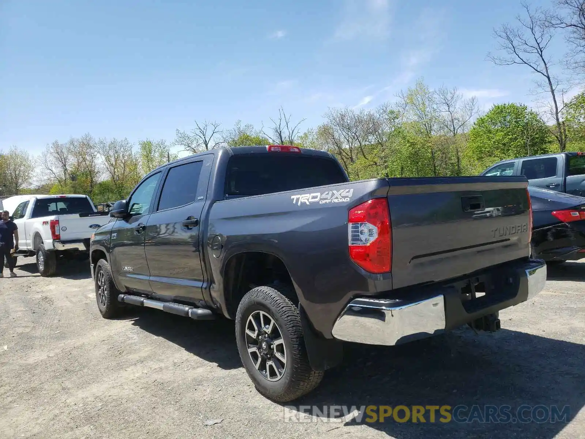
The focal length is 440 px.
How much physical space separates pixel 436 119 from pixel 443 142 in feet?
10.6

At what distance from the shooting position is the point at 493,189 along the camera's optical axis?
10.7ft

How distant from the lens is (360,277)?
2.58m

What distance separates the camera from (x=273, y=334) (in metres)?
3.28

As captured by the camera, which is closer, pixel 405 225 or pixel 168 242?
pixel 405 225

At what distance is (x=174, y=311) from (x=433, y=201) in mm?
2762

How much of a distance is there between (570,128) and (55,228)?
33403 mm

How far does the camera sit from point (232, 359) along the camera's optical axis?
429 cm

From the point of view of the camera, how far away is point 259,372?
134 inches

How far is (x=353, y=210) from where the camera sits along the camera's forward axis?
261cm

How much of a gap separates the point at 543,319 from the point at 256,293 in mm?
3355

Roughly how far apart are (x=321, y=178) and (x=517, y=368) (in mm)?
2507

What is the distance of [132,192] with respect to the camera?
18.9ft

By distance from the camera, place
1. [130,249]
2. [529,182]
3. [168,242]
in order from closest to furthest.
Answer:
[168,242]
[130,249]
[529,182]

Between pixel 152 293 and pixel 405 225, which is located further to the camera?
pixel 152 293

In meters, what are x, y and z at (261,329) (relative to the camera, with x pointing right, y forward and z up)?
(-0.24, 3.36, -0.85)

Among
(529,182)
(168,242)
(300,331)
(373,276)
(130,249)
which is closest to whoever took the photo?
(373,276)

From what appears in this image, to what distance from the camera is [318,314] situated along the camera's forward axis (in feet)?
9.27

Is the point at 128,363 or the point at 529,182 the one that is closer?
the point at 128,363

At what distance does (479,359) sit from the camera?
12.4 feet

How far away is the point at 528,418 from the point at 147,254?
383 cm

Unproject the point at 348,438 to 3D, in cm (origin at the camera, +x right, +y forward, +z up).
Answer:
(35, 273, -137)

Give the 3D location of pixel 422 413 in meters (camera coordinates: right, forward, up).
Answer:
(0.88, 2.95, -1.31)
